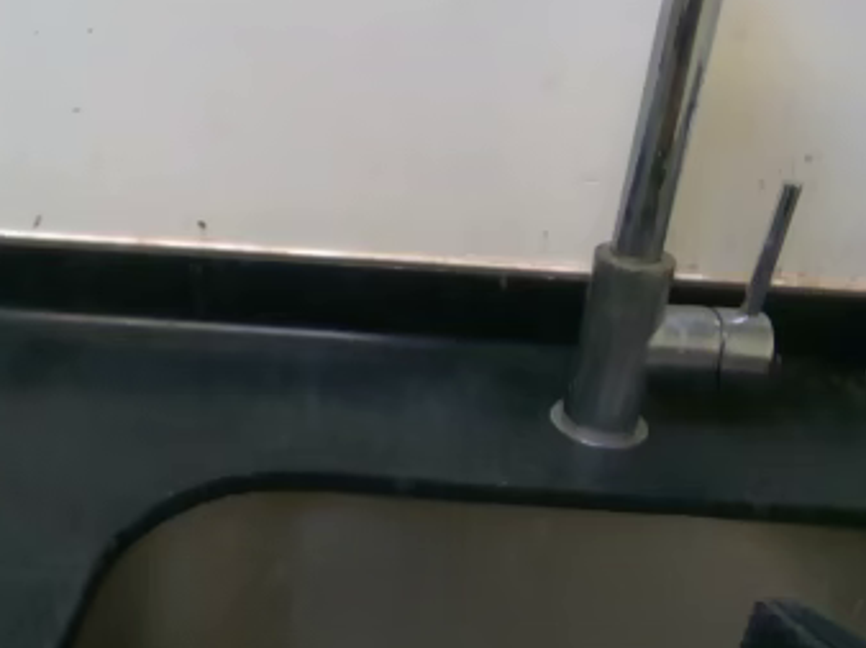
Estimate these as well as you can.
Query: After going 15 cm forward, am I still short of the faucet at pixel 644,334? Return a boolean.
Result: True
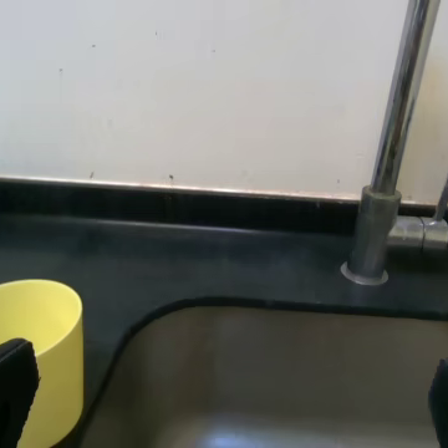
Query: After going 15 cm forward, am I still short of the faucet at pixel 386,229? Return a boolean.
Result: True
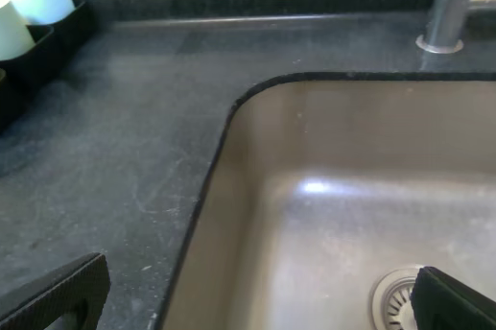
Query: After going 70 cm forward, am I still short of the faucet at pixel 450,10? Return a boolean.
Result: False
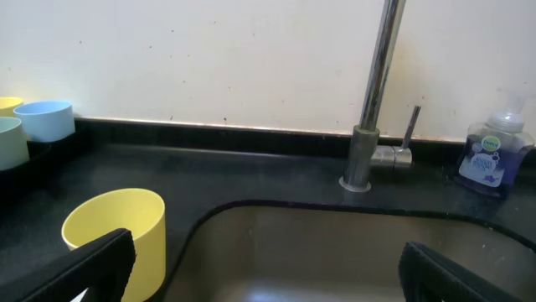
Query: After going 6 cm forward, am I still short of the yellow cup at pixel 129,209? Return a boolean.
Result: True
